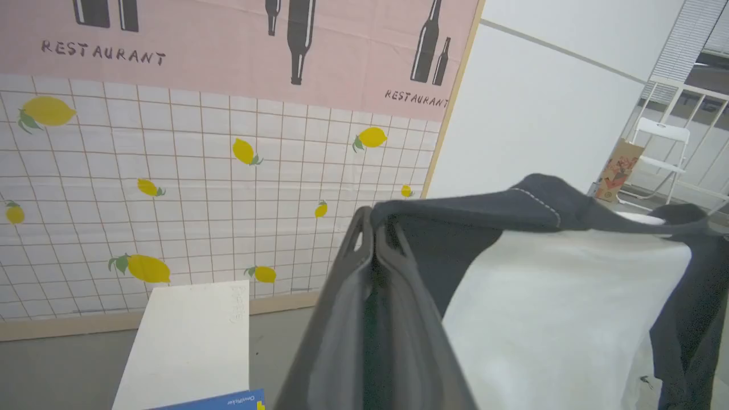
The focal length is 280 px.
the surface at <580, 127> camera depth - 118.9 cm
3D dist the surface at <580, 127> to the surface at <437, 82> - 92.7 cm
the surface at <479, 159> depth beyond the surface at <244, 42> - 58.0 cm
d_depth(the surface at <76, 354>, the surface at <70, 135>) - 16.3 cm
